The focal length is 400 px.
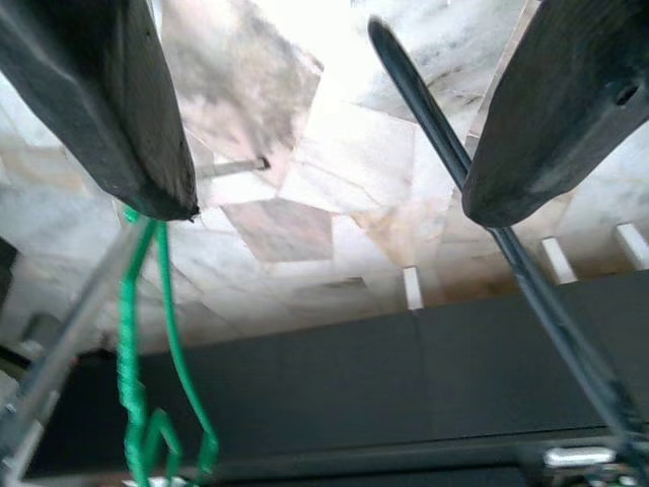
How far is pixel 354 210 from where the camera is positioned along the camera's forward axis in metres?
1.087

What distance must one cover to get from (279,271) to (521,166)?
48.21 inches

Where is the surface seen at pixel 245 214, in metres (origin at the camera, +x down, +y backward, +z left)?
(-0.096, -1.097, 0.214)

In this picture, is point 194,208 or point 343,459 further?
point 343,459

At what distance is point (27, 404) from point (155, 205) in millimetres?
377

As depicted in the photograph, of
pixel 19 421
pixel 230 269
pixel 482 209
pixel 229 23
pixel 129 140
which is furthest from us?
pixel 230 269

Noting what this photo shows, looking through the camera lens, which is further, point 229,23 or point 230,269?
point 230,269

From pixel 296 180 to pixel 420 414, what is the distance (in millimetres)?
613

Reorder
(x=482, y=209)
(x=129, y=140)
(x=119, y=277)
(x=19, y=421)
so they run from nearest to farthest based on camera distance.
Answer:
(x=129, y=140) → (x=482, y=209) → (x=19, y=421) → (x=119, y=277)

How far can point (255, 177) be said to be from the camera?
100.3cm

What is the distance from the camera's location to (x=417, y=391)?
90.1cm

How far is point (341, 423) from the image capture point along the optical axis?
2.984ft

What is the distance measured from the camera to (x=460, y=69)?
31.28 inches

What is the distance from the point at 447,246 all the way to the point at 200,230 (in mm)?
720

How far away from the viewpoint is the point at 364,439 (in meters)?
0.871

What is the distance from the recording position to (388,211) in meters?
1.090

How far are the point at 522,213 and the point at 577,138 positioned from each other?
26mm

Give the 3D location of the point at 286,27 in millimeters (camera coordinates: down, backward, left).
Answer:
(-408, -739, 71)

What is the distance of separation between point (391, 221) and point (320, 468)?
641 millimetres

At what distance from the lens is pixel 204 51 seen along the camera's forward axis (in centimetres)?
77.1

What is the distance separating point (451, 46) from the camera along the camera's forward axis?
76.1 centimetres

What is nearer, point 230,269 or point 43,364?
point 43,364

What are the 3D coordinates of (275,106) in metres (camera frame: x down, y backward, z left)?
(-0.306, -0.858, 0.105)
